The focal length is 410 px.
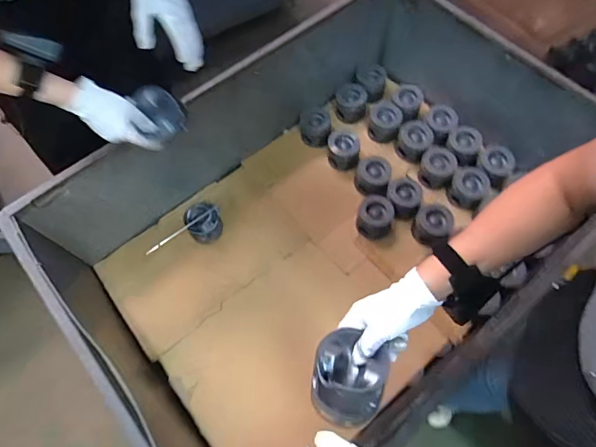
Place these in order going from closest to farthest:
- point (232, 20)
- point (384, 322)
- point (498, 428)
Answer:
point (384, 322), point (498, 428), point (232, 20)

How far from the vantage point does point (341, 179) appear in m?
1.222

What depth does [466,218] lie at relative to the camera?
1058 mm

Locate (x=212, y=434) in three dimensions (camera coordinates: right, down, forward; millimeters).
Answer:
(-184, 457, 880)

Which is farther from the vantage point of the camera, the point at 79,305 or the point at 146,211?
the point at 146,211

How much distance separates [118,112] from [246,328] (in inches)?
22.88

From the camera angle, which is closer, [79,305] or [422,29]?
[79,305]

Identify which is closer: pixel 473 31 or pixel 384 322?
pixel 384 322

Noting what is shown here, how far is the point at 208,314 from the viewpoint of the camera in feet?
3.255

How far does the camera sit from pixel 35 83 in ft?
1.944

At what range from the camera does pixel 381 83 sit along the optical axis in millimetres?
1176

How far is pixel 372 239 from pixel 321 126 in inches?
13.95

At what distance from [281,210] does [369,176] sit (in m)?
0.297

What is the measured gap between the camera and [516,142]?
3.821ft

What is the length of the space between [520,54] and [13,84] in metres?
0.978

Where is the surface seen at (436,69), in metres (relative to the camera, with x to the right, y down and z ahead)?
(0.383, -0.427, 1.125)

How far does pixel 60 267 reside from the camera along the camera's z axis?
0.951 m

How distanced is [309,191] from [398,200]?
0.300m

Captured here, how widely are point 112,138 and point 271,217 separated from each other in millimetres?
568

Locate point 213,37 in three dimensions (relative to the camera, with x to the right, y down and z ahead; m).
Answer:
(-0.354, -0.778, 1.704)

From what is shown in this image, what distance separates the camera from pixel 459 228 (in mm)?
1010

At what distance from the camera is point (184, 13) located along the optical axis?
696 millimetres

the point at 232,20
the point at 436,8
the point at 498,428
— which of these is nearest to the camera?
the point at 436,8
